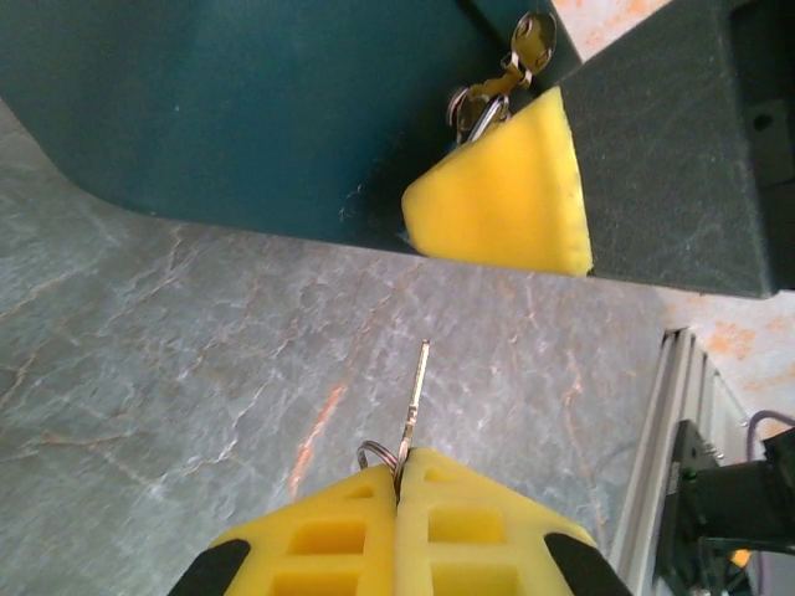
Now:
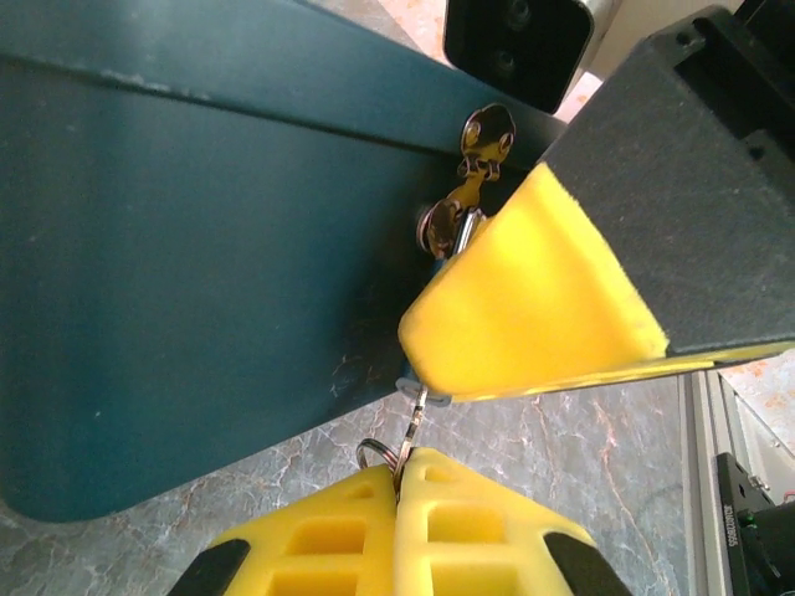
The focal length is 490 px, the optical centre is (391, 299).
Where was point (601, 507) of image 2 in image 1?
[553, 437]
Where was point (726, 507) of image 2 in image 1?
[674, 462]
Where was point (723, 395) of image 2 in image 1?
[703, 372]
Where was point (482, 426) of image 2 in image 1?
[457, 350]
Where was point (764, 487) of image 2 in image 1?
[717, 454]
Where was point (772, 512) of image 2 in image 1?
[715, 471]
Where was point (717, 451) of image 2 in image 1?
[681, 417]
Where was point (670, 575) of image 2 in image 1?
[603, 502]
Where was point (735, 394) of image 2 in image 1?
[717, 374]
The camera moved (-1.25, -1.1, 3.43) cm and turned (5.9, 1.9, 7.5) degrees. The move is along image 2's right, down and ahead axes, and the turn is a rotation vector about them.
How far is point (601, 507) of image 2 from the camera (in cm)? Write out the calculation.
In image 1: (553, 437)
Lens distortion: small
With the camera's turn undone = (553, 437) rotated by (-5.9, -1.9, -7.5) degrees = (560, 469)
Shift in x = 560 - 601 = -41 px
Pixels from centre = 560 - 391 = 169 px
Depth = (focal length * move right - pixels from centre * move ahead) / shift = (490 * (-1.25) - 169 * 3.43) / (-41) = (-612.5 - 579.67) / (-41) = -1192.17 / (-41) = 29.1 cm
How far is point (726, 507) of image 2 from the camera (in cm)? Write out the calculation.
In image 1: (674, 462)
Lens distortion: small
With the camera's turn undone = (674, 462) rotated by (-5.9, -1.9, -7.5) degrees = (685, 478)
Shift in x = 685 - 726 = -41 px
Pixels from centre = 685 - 391 = 294 px
Depth = (focal length * move right - pixels from centre * move ahead) / shift = (490 * (-1.25) - 294 * 3.43) / (-41) = (-612.5 - 1008.42) / (-41) = -1620.92 / (-41) = 39.5 cm
